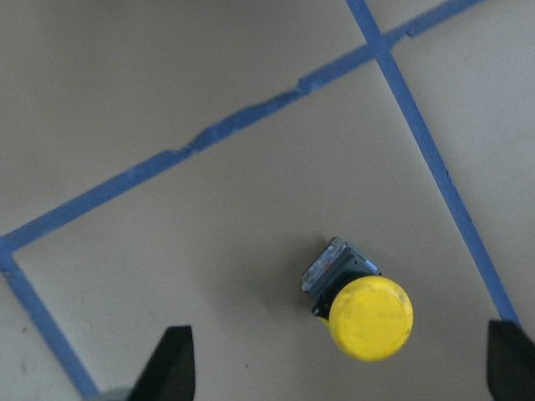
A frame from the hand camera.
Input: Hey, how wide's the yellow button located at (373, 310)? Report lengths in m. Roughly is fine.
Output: I'd estimate 0.04 m.
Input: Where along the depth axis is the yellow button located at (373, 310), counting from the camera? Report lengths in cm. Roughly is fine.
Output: It's 22 cm away.
